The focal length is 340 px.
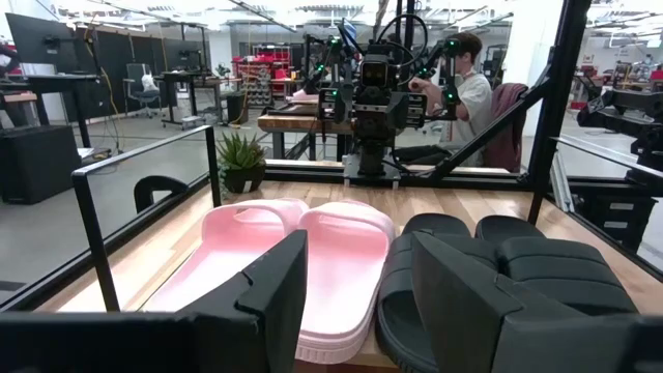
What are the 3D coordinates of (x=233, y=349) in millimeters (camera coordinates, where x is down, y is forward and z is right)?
(23, 47, -14)

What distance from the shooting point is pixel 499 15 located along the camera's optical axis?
12.607 ft

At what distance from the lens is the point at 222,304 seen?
0.201 feet

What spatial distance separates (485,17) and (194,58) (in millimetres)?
3750

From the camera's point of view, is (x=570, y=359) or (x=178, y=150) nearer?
(x=570, y=359)

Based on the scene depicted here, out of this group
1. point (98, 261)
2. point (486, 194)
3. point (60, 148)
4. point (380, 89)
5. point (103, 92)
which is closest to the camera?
point (98, 261)

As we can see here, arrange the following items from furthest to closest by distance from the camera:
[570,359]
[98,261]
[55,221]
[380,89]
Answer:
[55,221] → [380,89] → [98,261] → [570,359]

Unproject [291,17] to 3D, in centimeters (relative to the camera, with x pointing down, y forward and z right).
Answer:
(-220.3, 426.5, -53.8)

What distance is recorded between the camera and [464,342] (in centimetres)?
7.0

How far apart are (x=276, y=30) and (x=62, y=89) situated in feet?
8.316

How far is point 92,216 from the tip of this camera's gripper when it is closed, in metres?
0.222

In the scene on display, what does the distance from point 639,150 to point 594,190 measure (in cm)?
15.6

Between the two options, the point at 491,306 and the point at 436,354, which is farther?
the point at 436,354

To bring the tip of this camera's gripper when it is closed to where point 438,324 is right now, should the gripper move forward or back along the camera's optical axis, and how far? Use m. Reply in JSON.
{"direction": "back", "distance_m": 0.027}

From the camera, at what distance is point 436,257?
0.084 metres

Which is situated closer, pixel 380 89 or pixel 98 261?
pixel 98 261

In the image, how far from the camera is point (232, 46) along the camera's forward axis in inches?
179.13

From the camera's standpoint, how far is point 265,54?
4.469 metres

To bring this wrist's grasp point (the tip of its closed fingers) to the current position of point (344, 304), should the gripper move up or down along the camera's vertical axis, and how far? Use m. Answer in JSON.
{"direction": "down", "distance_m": 0.073}

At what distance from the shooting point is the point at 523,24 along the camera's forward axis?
3.581 meters

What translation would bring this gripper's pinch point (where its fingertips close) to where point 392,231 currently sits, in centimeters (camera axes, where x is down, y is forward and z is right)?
(2.4, 23.6, 5.0)

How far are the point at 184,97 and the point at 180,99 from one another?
0.223 feet

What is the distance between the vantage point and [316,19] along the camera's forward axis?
423.5 centimetres

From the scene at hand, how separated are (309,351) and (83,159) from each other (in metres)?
4.416

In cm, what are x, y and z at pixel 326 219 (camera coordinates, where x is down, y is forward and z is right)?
(3.1, 35.2, -0.7)

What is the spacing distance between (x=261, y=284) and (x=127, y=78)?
5458 millimetres

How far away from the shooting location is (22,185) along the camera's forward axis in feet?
9.302
